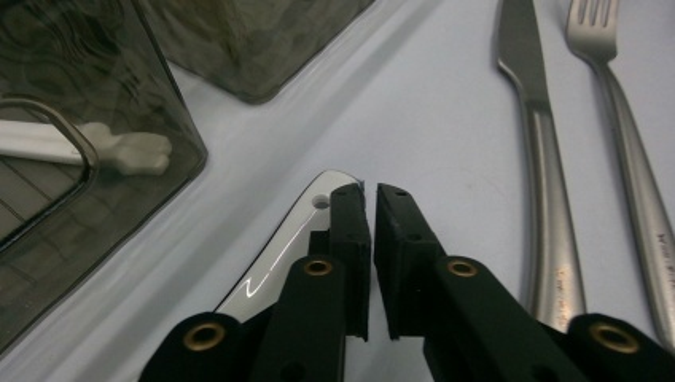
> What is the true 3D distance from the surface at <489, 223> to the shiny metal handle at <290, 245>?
It comes to 73mm.
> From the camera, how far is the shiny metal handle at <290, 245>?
Somewhere near 97mm.
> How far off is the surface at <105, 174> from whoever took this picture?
Roughly 100mm.
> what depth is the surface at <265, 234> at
The depth is 123mm.
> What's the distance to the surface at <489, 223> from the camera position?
Roughly 124mm from the viewpoint.
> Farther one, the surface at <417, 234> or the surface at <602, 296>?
The surface at <602, 296>, I'd say.
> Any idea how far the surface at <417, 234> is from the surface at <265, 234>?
About 65mm apart.
